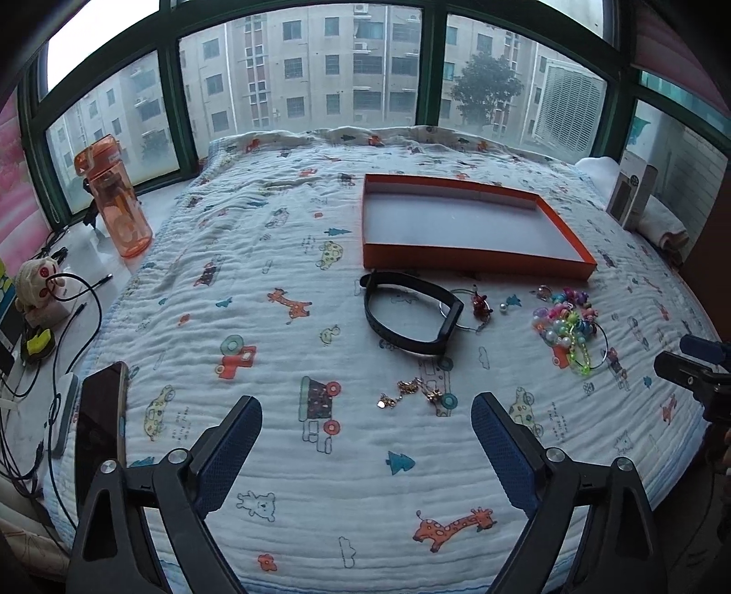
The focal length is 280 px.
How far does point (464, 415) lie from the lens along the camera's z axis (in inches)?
7.29

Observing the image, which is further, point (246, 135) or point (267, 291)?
point (246, 135)

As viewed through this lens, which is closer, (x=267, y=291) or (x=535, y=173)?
(x=267, y=291)

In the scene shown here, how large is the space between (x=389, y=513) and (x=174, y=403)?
18.4 centimetres

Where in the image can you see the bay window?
(315,69)

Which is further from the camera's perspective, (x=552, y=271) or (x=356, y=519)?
(x=552, y=271)

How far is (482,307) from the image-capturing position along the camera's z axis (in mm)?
242

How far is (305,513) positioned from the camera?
13.8 cm

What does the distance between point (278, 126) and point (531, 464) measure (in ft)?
2.451

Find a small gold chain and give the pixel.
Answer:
(411, 391)

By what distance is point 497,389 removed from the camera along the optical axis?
198mm

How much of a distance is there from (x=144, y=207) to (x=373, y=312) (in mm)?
649

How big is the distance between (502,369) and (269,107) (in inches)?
27.81

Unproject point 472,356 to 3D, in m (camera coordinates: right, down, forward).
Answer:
(0.087, 0.032, 0.218)

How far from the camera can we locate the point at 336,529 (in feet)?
0.433

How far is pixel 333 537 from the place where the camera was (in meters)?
0.128

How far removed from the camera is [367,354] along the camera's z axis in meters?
0.220

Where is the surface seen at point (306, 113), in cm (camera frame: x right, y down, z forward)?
(-14.3, -48.7, 52.9)

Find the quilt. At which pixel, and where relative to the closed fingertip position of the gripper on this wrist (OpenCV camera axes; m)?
(283, 256), offset (-0.092, -0.104, 0.171)

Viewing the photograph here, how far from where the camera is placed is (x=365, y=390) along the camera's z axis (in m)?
0.200
